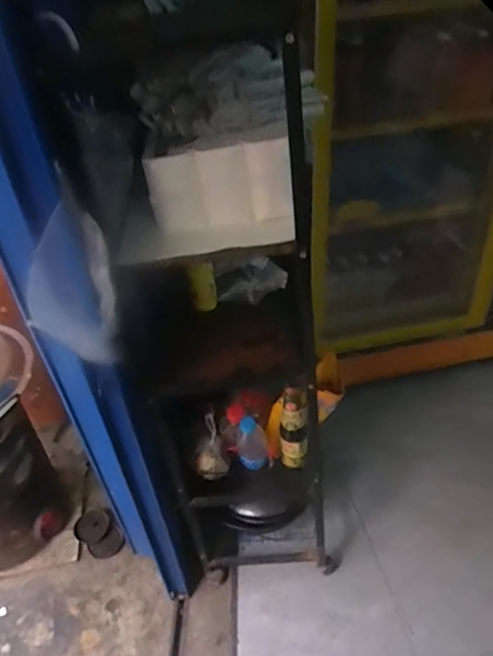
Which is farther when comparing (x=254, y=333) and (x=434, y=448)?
(x=434, y=448)

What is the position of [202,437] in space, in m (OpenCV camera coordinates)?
(-0.095, 0.238, 1.121)

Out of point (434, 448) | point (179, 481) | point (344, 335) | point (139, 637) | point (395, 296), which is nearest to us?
point (179, 481)

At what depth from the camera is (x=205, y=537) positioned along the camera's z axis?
129.8 cm

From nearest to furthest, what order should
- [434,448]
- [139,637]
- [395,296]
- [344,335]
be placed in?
1. [139,637]
2. [434,448]
3. [344,335]
4. [395,296]

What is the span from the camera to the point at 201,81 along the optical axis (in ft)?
2.589

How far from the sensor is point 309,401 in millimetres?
1065

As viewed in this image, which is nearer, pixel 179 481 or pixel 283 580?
pixel 179 481

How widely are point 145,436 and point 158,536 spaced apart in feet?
1.132

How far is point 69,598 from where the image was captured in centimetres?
139.5

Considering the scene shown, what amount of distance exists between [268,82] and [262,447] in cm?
67.9

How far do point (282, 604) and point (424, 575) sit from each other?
40.3 centimetres

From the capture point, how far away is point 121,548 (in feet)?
4.849

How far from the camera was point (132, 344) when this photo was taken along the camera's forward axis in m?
1.077

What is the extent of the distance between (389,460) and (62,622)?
1000mm

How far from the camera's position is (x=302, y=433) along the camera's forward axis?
1.110m

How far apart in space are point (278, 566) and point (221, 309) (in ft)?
2.228

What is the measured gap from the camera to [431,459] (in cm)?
151.3

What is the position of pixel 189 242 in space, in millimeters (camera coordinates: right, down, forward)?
(-98, -146, 896)

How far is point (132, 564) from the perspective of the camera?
4.744 feet

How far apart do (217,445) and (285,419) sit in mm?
177

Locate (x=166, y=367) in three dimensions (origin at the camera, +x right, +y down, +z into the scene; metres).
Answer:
(-0.175, 0.086, 1.133)
